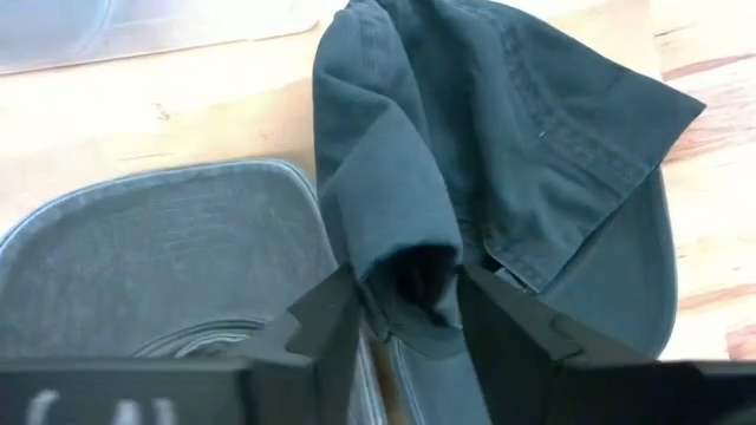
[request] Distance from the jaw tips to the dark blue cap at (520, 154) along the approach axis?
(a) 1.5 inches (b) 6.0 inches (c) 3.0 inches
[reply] (c)
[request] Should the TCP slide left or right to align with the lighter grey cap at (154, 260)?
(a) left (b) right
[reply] (a)
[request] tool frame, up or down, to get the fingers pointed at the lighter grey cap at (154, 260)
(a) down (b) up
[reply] (a)
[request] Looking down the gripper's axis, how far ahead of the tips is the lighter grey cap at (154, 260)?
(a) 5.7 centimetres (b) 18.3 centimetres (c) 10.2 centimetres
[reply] (a)
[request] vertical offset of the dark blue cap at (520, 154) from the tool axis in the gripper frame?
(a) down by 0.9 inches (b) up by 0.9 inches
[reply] (b)
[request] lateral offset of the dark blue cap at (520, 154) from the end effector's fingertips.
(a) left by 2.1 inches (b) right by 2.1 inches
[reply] (b)
